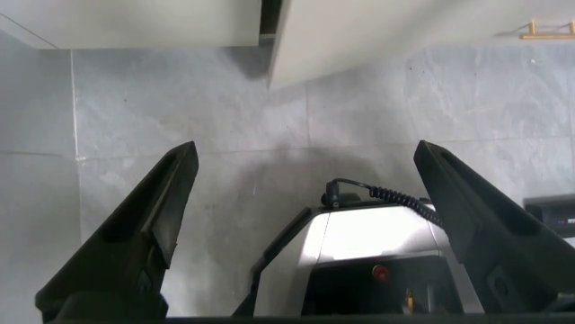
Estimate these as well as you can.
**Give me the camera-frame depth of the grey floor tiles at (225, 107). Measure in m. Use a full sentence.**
The distance from the camera to the grey floor tiles at (225, 107) is 0.720 metres.

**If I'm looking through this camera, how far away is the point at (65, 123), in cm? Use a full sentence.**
The range from the camera to the point at (65, 123) is 64.0 centimetres.

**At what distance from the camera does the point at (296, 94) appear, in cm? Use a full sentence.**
Along the camera's viewing axis, the point at (296, 94) is 74.1 centimetres out.

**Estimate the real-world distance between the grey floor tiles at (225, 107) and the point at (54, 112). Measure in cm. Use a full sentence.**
The distance separating the grey floor tiles at (225, 107) and the point at (54, 112) is roughly 34.9 centimetres.

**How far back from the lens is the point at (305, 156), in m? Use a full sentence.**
The distance from the camera to the point at (305, 156) is 0.748 metres.

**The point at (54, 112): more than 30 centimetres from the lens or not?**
Yes.

